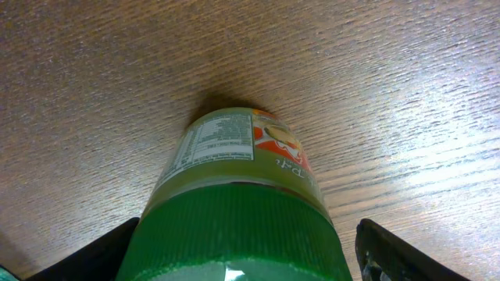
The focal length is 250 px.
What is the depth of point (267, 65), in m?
0.11
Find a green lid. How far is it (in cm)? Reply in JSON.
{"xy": [235, 231], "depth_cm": 6.0}
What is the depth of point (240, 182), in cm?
7.3
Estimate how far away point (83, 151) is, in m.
0.13
